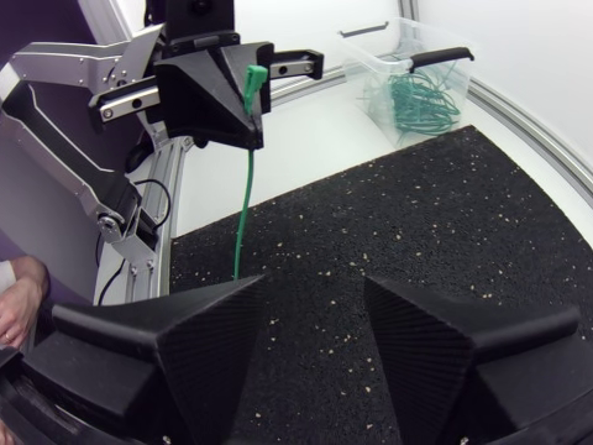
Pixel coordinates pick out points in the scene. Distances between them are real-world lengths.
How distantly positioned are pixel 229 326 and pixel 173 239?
432 millimetres

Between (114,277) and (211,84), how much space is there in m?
0.515

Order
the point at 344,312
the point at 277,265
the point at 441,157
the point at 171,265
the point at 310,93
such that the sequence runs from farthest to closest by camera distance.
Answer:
the point at 310,93 > the point at 171,265 > the point at 441,157 > the point at 277,265 > the point at 344,312

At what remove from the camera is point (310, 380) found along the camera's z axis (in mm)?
268

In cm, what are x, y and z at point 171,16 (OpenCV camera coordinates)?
(-8.5, -13.0, 13.2)

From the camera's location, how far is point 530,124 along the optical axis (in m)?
0.356

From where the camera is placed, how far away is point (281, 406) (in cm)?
25.8

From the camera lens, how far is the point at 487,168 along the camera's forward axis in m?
0.359

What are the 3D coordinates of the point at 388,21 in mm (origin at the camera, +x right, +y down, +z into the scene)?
(196, -446, 482)

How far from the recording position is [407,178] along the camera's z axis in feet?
1.305

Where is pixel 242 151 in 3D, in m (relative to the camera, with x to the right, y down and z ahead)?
(-0.119, -0.154, 0.594)

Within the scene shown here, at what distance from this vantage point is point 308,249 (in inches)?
14.72

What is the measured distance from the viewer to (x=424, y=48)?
446mm

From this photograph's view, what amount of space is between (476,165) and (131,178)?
83.0 centimetres

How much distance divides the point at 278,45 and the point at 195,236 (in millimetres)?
506

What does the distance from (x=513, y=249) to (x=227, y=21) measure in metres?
0.382

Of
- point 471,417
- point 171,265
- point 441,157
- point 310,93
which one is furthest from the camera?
point 310,93

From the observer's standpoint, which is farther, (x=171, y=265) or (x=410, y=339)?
(x=171, y=265)

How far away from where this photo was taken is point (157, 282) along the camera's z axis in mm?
388

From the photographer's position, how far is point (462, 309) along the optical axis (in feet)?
0.192

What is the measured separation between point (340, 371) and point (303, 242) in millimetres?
179
